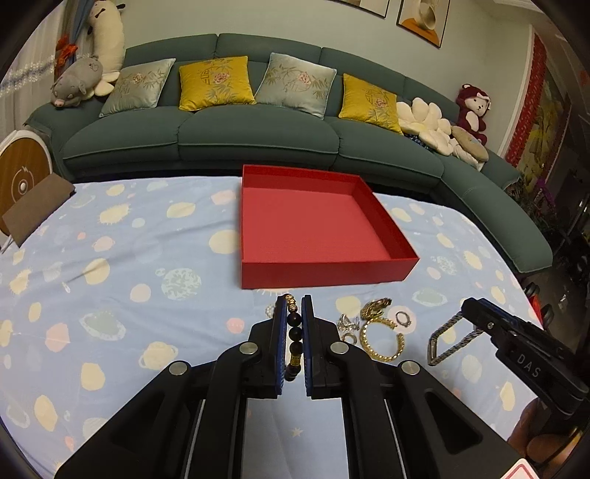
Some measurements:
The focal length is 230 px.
How far does the spot at pixel (172, 187) lie from the point of view of this shot, in inches? No need to be exact. Say it as you would aloud. Answer: fifteen inches
Identify the one closer to the camera: the spot at pixel (437, 220) or the spot at pixel (388, 91). Answer: the spot at pixel (437, 220)
Depth reading at the spot at pixel (264, 441), in inches? No need to be exact. Say it as you would aloud. Answer: six inches
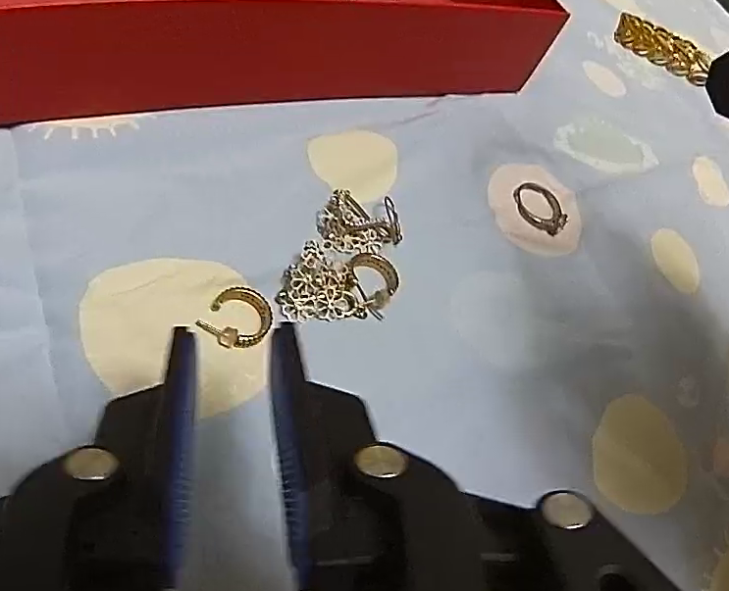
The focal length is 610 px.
How far does the spot at pixel (410, 188) lie from the point of view of this shot, in inches? No need to be exact. Say it as you would aloud. Answer: nine inches
Identify the one closer to the camera: the spot at pixel (35, 384) or the spot at pixel (330, 5). Answer: the spot at pixel (35, 384)
Depth reading at the spot at pixel (586, 99), in inches? No need to be exact. Say it as you would aloud. Answer: twelve inches
